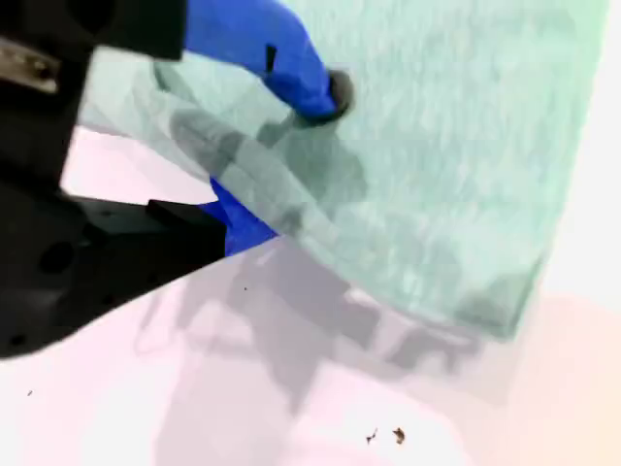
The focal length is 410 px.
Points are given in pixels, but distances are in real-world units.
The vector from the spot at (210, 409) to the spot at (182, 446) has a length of 0.016 m.
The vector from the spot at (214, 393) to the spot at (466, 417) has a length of 0.073 m.
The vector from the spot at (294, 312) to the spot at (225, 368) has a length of 0.030 m.
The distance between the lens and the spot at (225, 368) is 0.126 m.
